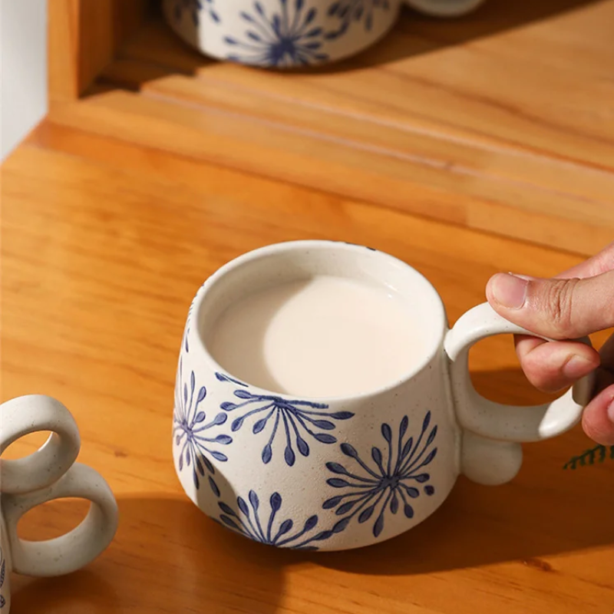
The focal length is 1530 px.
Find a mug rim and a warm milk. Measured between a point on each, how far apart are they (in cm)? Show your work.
Mug rim: pixel (340, 246), depth ≈ 52.3 cm
Warm milk: pixel (318, 337), depth ≈ 51.1 cm
Difference across the image ≈ 3.2 cm
Depth difference = 52.3 - 51.1 = 1.2 cm
Total distance = sqrt(difference across the image^2 + depth difference^2) = sqrt(3.2^2 + 1.2^2) = 3.4 cm
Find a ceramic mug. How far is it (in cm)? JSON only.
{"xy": [360, 431], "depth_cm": 47.0}
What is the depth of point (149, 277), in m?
0.617
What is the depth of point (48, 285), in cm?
61.1
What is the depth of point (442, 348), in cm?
48.4
